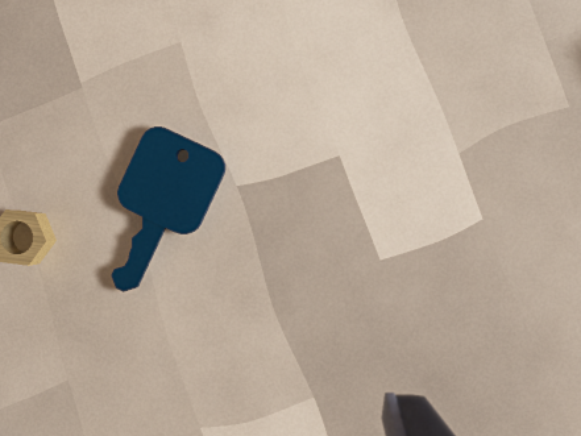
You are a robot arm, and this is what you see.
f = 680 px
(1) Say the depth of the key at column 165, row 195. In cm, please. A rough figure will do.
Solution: 21 cm
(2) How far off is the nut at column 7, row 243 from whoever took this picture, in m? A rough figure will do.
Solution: 0.21 m
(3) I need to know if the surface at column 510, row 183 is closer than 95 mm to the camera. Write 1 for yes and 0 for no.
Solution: 0
